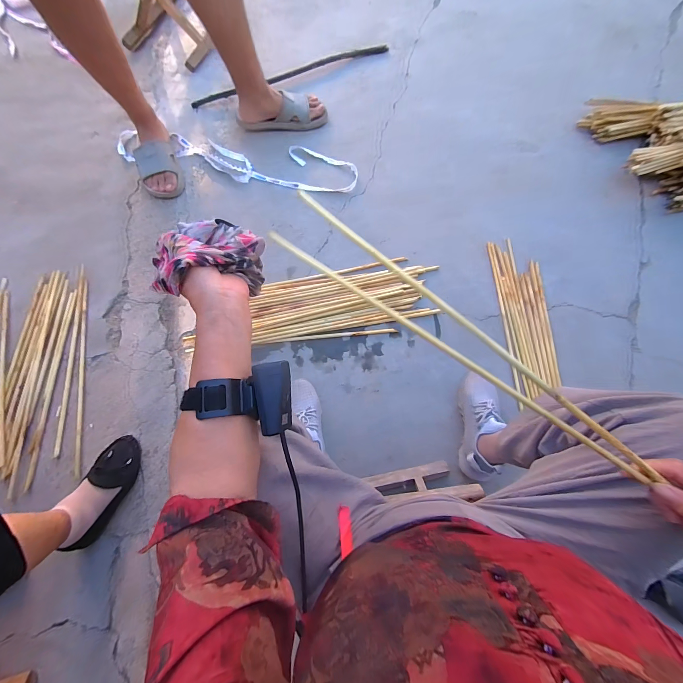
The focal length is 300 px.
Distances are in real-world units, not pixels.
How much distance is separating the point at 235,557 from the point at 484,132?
44.38 inches

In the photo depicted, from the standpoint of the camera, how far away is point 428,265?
80.6 cm

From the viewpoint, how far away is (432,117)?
91.0 cm

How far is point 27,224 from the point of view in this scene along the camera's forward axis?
0.860 m

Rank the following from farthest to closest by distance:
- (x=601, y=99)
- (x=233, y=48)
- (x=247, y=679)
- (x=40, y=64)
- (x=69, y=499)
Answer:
1. (x=40, y=64)
2. (x=601, y=99)
3. (x=233, y=48)
4. (x=69, y=499)
5. (x=247, y=679)

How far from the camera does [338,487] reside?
1.371 feet

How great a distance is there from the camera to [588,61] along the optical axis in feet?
2.782

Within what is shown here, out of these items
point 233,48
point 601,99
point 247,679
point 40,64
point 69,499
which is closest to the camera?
point 247,679

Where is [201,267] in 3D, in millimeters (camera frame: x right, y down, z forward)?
(-141, -75, 304)

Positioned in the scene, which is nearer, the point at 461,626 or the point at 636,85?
the point at 461,626

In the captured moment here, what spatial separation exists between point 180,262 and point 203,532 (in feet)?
0.782

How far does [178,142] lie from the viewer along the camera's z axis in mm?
892

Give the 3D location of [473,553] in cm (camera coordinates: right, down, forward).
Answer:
(12.1, 19.4, 27.7)

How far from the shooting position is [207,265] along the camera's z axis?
30.4 cm

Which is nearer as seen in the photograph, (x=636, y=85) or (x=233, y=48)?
(x=233, y=48)

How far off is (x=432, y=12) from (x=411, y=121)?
41.8 cm

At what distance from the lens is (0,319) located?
31.37 inches

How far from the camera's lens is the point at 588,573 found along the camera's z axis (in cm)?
24.1

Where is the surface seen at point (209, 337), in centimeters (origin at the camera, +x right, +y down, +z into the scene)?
(-13.0, -0.4, 29.7)

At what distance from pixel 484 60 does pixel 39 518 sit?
1.502m

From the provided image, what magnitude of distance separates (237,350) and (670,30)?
5.377 feet

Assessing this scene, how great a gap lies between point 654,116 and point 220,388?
1.265 meters
